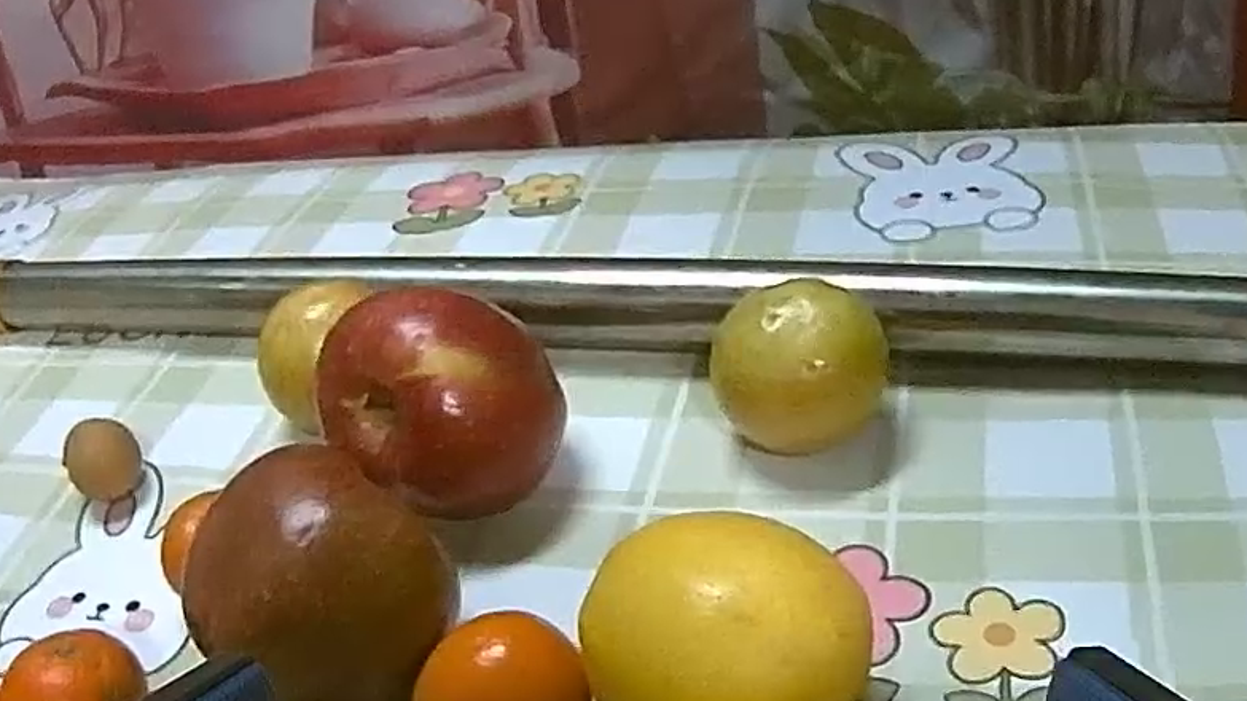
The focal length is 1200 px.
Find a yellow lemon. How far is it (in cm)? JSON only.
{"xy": [720, 622], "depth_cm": 23.6}
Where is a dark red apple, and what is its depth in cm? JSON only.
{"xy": [438, 392], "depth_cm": 31.0}
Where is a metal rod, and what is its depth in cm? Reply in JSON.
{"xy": [598, 306], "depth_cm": 38.4}
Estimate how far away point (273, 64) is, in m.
0.741
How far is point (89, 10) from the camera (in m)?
0.727
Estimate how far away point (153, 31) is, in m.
0.733
